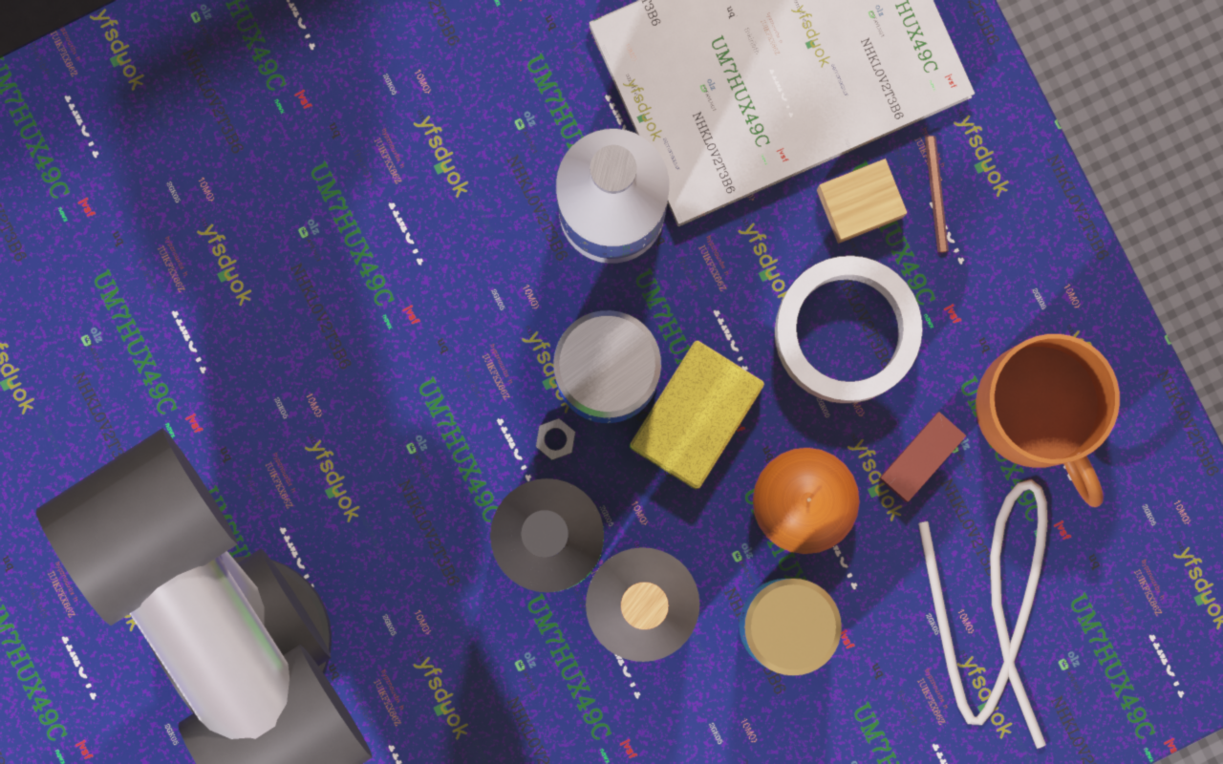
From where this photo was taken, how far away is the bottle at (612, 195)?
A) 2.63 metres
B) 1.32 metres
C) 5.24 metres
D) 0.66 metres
A)
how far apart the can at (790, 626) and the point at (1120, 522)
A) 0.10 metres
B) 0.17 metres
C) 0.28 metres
C)
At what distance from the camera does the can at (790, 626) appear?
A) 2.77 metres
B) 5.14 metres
A)
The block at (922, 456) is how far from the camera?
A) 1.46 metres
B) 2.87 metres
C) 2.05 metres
B)
